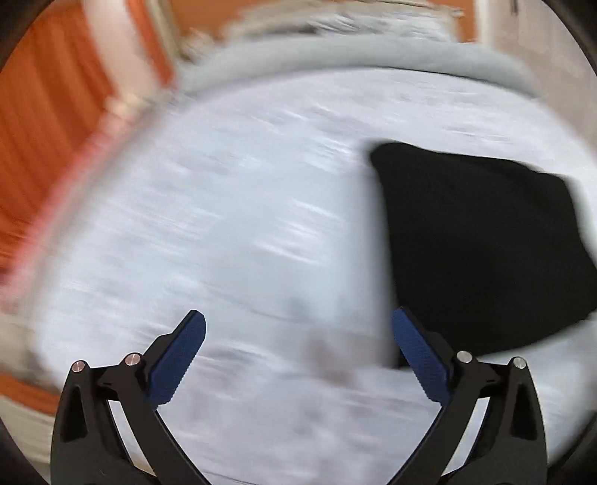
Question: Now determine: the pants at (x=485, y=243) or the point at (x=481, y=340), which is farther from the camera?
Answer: The pants at (x=485, y=243)

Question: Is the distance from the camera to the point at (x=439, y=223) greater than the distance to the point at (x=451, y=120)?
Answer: No

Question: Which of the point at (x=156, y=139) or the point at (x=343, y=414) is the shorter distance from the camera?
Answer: The point at (x=343, y=414)

